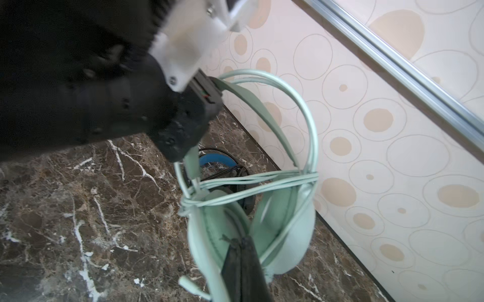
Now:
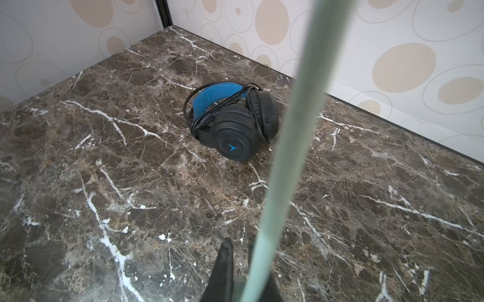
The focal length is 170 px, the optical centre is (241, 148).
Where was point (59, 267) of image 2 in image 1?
[32, 293]
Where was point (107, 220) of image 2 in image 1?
[90, 254]
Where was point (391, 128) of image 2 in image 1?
[322, 227]
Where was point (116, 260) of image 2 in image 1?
[91, 295]
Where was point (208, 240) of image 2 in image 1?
[174, 292]
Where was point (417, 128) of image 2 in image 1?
[338, 231]
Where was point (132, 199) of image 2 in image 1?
[117, 237]
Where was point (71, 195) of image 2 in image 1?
[59, 218]
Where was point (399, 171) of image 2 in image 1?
[318, 263]
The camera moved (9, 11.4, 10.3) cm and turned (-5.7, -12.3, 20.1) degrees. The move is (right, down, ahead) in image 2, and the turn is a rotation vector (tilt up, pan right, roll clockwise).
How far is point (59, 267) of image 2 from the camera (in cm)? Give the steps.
In image 1: (32, 293)
Lens distortion: small, but non-square pixels can throw off triangulation
Depth by eye ≈ 25.1 cm
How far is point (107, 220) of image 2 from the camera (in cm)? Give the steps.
In image 1: (90, 254)
Lens distortion: small, but non-square pixels can throw off triangulation
Depth by eye ≈ 28.6 cm
